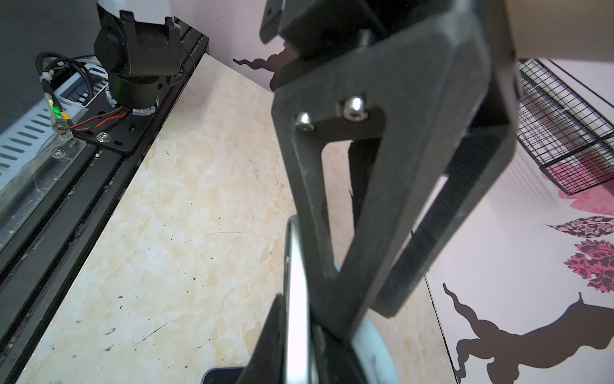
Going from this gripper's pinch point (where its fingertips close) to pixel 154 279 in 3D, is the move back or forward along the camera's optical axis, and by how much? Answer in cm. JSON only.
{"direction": "forward", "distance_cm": 17.5}

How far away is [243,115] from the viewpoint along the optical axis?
0.507 meters

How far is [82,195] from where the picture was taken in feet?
0.891

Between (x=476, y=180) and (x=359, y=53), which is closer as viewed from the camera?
(x=359, y=53)

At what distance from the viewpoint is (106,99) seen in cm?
33.3

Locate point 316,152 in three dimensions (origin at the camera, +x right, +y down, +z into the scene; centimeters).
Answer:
(0.7, -1.2, 8.4)

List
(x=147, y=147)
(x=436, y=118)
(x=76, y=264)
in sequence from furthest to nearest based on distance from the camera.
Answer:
(x=147, y=147), (x=76, y=264), (x=436, y=118)

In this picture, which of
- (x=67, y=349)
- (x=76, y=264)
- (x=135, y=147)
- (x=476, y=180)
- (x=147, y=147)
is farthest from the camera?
(x=147, y=147)

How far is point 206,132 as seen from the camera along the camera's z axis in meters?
0.424

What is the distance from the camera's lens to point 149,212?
0.304 metres

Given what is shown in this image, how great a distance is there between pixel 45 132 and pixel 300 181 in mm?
389

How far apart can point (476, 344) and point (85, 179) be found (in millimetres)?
807

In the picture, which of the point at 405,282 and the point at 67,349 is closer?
the point at 405,282

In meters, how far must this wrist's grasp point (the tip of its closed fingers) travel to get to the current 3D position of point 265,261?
0.282

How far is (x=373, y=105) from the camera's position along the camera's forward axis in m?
0.055

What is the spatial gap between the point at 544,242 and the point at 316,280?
65.1 centimetres

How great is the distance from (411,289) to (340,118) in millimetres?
69

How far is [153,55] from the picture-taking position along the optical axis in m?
0.278

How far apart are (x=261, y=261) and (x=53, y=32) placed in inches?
19.21

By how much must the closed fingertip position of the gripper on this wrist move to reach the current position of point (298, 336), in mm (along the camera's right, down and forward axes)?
(-1, -7, -28)

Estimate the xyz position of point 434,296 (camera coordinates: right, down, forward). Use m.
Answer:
(0.376, 0.289, 0.595)

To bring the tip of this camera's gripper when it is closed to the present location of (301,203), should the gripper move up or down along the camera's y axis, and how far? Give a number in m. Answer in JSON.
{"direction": "up", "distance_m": 0.044}

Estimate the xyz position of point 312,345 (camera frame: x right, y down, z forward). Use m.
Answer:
(0.004, 0.050, 0.071)

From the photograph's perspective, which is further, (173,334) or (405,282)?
(173,334)

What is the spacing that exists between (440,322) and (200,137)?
2.356 feet

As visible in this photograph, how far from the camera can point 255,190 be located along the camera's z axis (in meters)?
0.422

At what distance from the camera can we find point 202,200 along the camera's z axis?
35.4 cm
